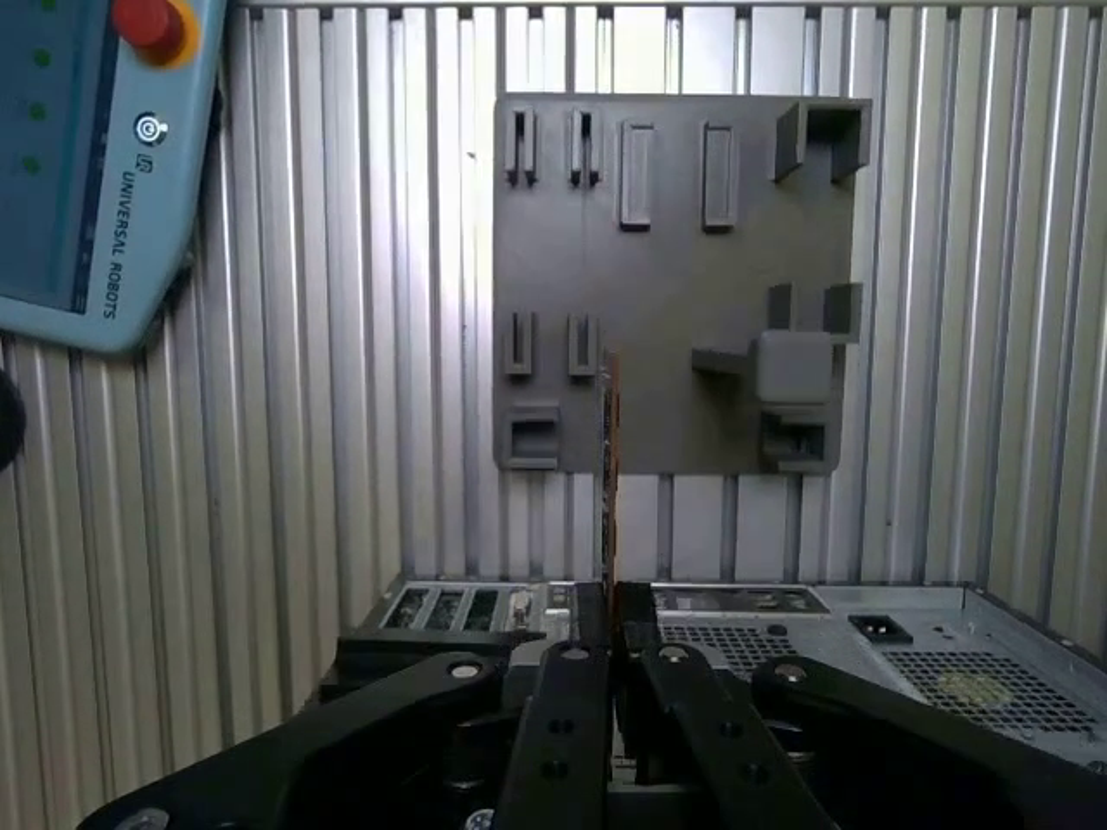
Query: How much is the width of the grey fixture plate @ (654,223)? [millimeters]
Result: 198 millimeters.
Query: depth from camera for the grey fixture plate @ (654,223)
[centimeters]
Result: 39.0 centimeters.
